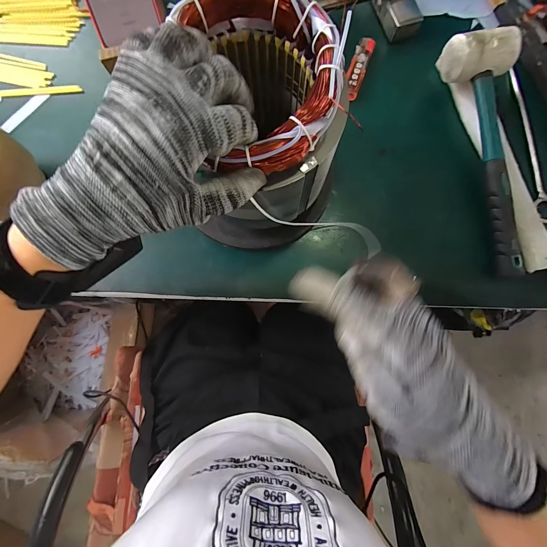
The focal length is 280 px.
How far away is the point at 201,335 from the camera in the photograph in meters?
0.492

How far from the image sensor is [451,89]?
1.220ft

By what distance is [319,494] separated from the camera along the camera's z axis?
9.24 inches

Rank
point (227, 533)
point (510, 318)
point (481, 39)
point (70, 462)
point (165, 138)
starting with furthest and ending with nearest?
point (510, 318), point (70, 462), point (481, 39), point (227, 533), point (165, 138)

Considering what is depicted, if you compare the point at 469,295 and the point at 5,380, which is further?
the point at 469,295

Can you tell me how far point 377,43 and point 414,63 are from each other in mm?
58

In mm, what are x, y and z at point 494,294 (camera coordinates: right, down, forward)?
(271, 26, 346)

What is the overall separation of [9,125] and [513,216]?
0.640 meters

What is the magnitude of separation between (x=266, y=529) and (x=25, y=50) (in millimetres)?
638

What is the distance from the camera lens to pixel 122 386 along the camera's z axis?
1.792ft

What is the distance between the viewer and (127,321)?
2.251ft

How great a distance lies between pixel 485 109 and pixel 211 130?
1.130 ft

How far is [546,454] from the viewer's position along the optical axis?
3.296 ft

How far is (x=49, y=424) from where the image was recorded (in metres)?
0.726

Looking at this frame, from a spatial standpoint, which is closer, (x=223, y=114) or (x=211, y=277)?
(x=223, y=114)

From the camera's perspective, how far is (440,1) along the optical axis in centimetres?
39.2

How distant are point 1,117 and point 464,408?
1.929 feet

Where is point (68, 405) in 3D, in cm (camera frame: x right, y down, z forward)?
(-61.6, 39.7, 84.7)

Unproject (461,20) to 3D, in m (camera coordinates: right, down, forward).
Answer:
(0.263, -0.353, 0.394)

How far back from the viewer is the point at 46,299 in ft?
0.608

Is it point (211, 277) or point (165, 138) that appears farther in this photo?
point (211, 277)

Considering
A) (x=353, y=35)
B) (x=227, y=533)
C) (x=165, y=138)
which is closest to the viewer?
(x=165, y=138)

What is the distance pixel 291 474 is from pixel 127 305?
58.4 centimetres
